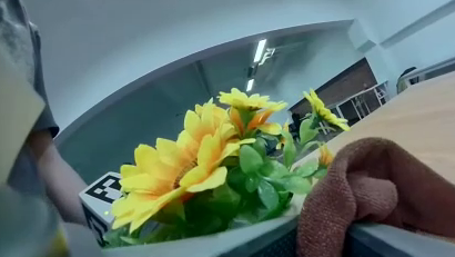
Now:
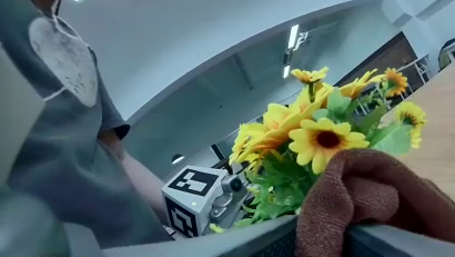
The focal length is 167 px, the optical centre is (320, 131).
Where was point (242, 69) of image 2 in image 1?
[204, 78]
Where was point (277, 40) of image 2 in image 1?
[244, 53]
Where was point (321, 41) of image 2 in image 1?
[287, 59]
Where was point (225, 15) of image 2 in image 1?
[192, 20]
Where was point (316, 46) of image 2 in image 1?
[282, 63]
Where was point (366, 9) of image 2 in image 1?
[334, 33]
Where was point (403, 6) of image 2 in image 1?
[368, 33]
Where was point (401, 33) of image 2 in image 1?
[364, 59]
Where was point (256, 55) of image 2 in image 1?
[221, 64]
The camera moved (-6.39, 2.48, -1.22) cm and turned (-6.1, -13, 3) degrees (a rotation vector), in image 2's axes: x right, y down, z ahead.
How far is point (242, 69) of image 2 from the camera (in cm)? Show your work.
In image 1: (204, 78)
Lens distortion: too large to triangulate
Depth by eye ≈ 496.1 cm
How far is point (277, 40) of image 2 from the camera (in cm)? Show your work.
In image 1: (244, 53)
Lens distortion: too large to triangulate
Depth by eye ≈ 448.9 cm
